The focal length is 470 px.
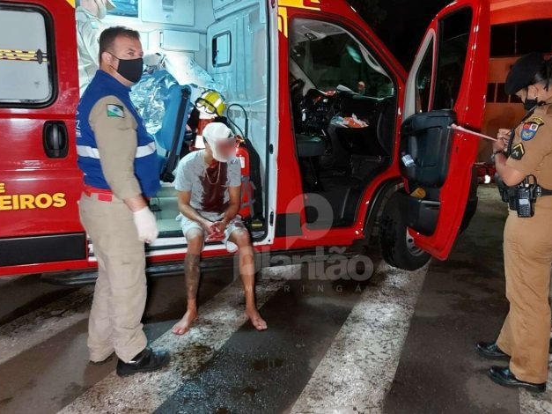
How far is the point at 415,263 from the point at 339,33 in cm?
227

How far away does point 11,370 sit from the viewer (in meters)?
2.71

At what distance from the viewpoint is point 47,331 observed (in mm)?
3176

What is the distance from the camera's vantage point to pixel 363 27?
388 cm

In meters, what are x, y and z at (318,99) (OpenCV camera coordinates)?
(0.50, -1.26, 5.51)

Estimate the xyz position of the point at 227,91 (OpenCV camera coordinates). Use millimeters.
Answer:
(-495, -1182, 4791)

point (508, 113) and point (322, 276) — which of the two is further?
point (508, 113)

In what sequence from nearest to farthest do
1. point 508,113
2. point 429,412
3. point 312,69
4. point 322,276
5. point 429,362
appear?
point 429,412 → point 429,362 → point 322,276 → point 508,113 → point 312,69

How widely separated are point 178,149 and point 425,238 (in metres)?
2.52

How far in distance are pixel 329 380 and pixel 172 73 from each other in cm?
399

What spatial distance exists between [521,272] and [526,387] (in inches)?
25.4

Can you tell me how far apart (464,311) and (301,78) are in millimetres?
3338

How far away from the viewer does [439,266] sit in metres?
4.58

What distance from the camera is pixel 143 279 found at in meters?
2.62

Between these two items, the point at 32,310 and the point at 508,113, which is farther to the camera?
the point at 508,113

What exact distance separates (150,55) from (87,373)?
360 centimetres

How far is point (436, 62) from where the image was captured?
354 cm

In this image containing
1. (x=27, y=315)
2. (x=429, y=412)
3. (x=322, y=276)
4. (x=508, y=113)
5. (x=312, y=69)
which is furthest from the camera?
(x=312, y=69)

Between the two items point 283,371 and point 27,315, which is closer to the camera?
point 283,371

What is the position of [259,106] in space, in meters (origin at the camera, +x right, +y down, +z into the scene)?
(-0.15, -0.88, 4.08)

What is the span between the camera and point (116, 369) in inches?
107

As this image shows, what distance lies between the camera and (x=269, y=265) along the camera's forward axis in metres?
3.78

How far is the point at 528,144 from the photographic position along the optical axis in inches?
91.7
